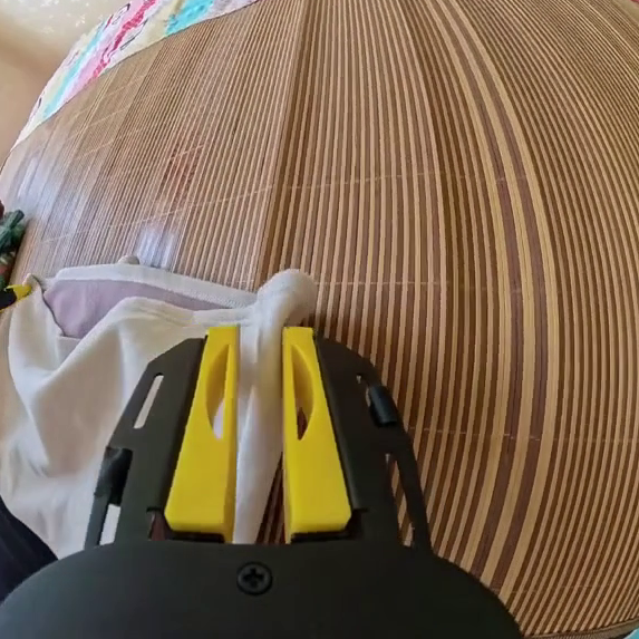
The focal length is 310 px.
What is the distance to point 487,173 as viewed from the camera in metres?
0.172

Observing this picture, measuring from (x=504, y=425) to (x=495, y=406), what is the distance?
0.41 inches

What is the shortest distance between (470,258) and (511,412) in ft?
0.269

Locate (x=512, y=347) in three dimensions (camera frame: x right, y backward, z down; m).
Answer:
(0.099, -0.145, 0.012)

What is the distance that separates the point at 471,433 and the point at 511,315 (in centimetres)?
6.2

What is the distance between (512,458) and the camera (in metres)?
0.131

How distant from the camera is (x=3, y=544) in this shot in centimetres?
21.4

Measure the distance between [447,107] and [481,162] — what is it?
0.181ft

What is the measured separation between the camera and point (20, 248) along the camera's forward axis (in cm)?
35.6

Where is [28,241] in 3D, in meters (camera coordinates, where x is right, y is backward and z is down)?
(-0.462, -0.351, -0.140)

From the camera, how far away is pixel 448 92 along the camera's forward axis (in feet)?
0.637

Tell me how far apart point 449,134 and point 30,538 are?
0.657m

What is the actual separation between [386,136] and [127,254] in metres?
0.239

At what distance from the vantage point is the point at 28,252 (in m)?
0.341

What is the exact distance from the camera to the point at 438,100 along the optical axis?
0.194 meters

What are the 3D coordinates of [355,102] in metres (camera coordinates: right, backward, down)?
(0.036, -0.218, -0.172)

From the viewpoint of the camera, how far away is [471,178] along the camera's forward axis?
174 mm

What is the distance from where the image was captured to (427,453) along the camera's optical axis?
5.68 inches
